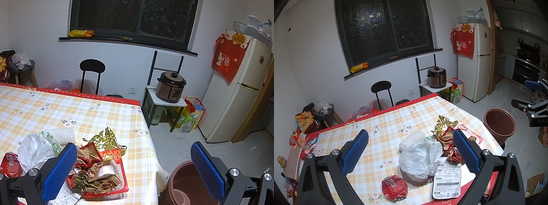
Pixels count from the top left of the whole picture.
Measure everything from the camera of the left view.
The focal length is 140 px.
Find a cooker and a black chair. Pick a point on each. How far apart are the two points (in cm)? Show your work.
Cooker: pixel (171, 87), depth ~ 130.0 cm
Black chair: pixel (92, 66), depth ~ 119.2 cm
Difference across the image ~ 74.9 cm
Depth difference = 130.0 - 119.2 = 10.8 cm
Distance = sqrt(difference across the image**2 + depth difference**2) = sqrt(74.9**2 + 10.8**2) = 75.7 cm
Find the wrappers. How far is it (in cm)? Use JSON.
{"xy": [97, 170], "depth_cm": 33.2}
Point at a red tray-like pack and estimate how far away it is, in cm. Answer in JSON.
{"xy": [123, 180], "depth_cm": 33.9}
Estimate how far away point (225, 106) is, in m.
1.309
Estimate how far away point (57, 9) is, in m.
1.043
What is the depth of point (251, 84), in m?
1.093
